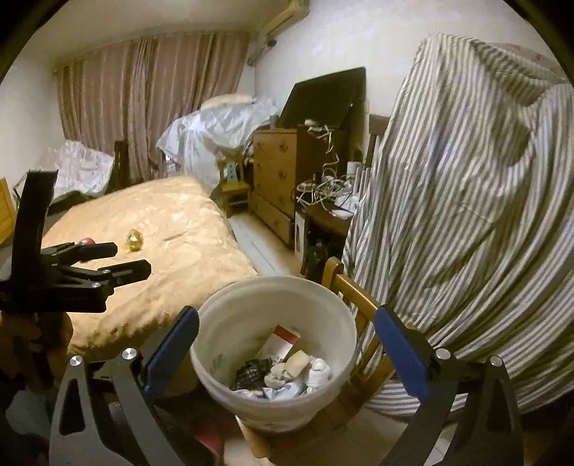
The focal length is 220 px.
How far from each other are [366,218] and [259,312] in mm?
543

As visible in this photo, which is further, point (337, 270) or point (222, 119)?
point (222, 119)

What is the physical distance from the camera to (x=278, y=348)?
1.395ft

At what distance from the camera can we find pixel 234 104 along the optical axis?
206.5cm

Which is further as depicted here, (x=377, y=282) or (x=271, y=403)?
(x=377, y=282)

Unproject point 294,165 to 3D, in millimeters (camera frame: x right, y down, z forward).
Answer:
(45, -478, 1265)

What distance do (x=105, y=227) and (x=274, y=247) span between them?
1122 mm

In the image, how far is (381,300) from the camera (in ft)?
2.118

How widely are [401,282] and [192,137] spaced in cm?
210.6

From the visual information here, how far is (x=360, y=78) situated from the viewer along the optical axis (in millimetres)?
1058

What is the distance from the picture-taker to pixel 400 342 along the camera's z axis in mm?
85

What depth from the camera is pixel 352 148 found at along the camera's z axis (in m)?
1.305

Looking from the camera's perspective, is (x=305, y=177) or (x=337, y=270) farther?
(x=305, y=177)

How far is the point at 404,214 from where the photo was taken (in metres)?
0.588

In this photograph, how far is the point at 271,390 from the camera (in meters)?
0.337

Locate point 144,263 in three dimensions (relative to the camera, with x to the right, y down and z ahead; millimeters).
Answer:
(-129, 17, 169)

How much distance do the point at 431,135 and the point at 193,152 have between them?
1.998 meters

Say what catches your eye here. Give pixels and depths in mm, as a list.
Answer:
- yellow wrapper (135, 241): 538 mm
- white bucket (236, 308): 393 mm
- tan sponge (298, 362): 351 mm
